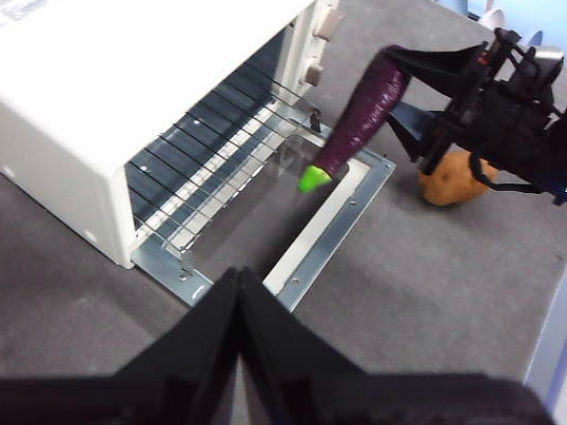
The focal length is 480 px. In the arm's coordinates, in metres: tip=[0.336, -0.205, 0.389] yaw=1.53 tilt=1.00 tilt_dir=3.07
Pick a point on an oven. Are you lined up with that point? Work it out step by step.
Oven: pixel (136, 38)
Spot straight below the gripper: below the picture
Offset right in the picture ≈ -0.084 m
Offset up in the picture ≈ 0.307 m
Picture right, in the arm's axes = (cos(yaw), sin(yaw)) = (cos(1.53), sin(1.53)) = (0.041, 0.999)
Picture up, in the arm's axes = (-sin(yaw), cos(yaw)) = (-0.999, 0.041)
Move = offset right · picture right + offset up · picture up = -0.084 · (0.041, 0.999) + 0.307 · (-0.999, 0.041) = (-0.310, -0.071) m
Target = tip + move = (0.336, -0.205) + (-0.310, -0.071) = (0.026, -0.276) m
Distance to move = √((-0.310)² + (-0.071)²) = 0.318 m
Lined up (within 0.02 m)? 0.318 ≥ 0.02, so no
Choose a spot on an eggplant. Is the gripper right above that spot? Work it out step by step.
Eggplant: pixel (362, 119)
Spot straight below the gripper: below the picture
Offset right in the picture ≈ 0.129 m
Offset up in the picture ≈ 0.277 m
Picture right, in the arm's axes = (cos(yaw), sin(yaw)) = (cos(1.53), sin(1.53)) = (0.041, 0.999)
Picture up, in the arm's axes = (-sin(yaw), cos(yaw)) = (-0.999, 0.041)
Move = offset right · picture right + offset up · picture up = 0.129 · (0.041, 0.999) + 0.277 · (-0.999, 0.041) = (-0.271, 0.140) m
Target = tip + move = (0.336, -0.205) + (-0.271, 0.140) = (0.065, -0.065) m
Distance to move = √((-0.271)² + 0.140²) = 0.305 m
Lined up (within 0.02 m)? 0.305 ≥ 0.02, so no
